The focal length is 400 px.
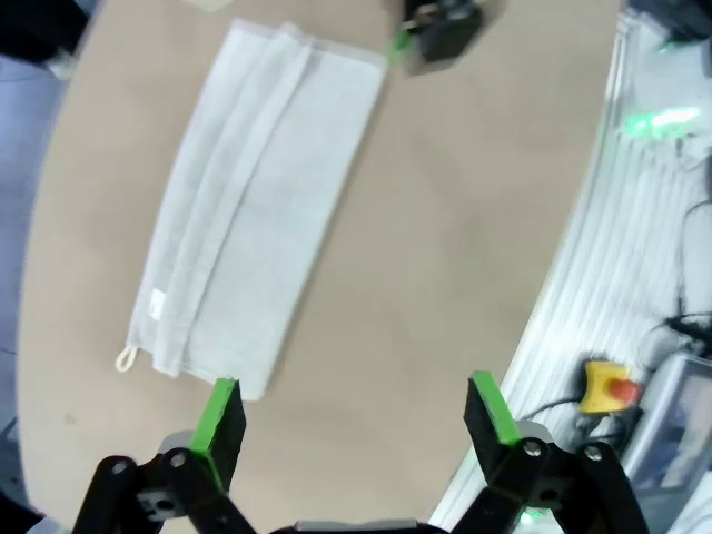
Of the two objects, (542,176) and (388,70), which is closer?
(388,70)

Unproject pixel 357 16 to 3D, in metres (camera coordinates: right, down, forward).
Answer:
(0.002, -0.265, 0.356)

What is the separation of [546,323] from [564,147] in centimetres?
29.1

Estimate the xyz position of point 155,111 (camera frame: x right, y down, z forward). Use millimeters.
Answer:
(-210, -170, 363)

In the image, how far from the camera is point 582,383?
0.600m

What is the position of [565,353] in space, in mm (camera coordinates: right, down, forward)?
(341, 127, 588)

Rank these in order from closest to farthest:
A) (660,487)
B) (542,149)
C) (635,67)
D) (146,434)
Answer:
(542,149)
(146,434)
(635,67)
(660,487)

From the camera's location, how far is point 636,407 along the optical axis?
61.3 cm

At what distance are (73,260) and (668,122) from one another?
868 millimetres

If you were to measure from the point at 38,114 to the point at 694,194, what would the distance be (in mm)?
2028

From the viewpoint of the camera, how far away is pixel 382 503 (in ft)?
1.506

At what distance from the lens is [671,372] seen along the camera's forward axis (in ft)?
1.790

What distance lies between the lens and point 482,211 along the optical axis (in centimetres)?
40.1

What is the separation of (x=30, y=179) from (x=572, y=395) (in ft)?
6.034

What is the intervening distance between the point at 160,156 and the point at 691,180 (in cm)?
84.0

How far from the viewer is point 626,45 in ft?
1.639

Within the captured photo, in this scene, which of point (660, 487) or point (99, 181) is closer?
point (99, 181)

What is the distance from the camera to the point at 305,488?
45.0cm

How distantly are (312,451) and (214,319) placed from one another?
19.0 centimetres

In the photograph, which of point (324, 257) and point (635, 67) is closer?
point (324, 257)

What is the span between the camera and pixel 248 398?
0.425 m

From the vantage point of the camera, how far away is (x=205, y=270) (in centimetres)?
39.7

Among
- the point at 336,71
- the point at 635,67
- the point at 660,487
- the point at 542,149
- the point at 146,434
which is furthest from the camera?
the point at 660,487
